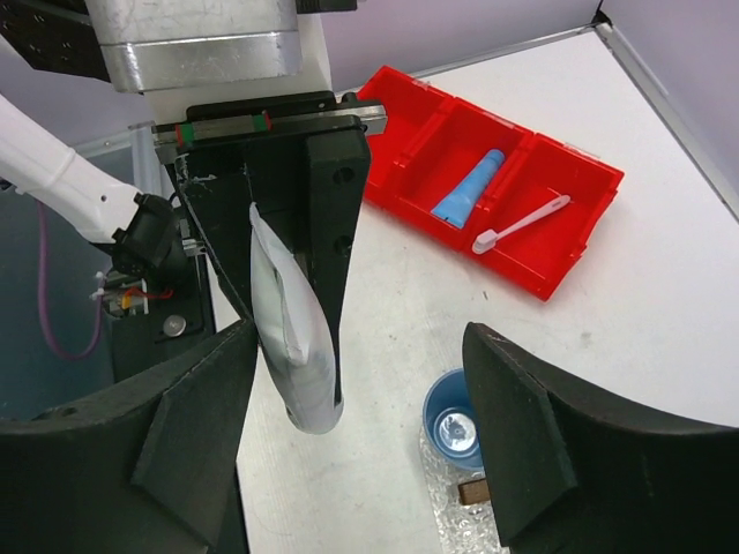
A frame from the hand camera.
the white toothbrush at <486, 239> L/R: Right.
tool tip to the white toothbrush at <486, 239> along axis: 12 inches.
